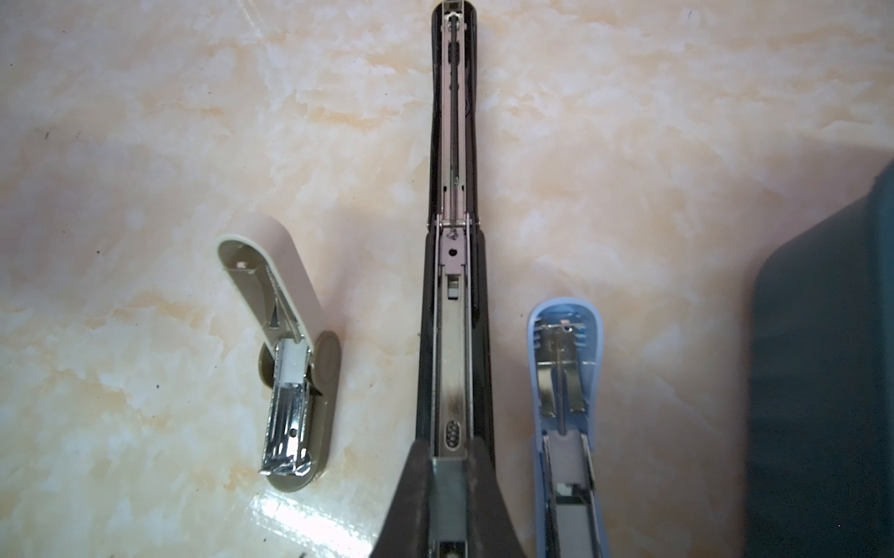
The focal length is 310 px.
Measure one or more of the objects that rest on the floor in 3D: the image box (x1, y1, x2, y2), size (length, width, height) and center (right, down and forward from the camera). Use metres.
- beige stapler: [217, 213, 341, 491]; [0.094, 0.031, 0.069]; [-0.070, 0.033, 0.127] m

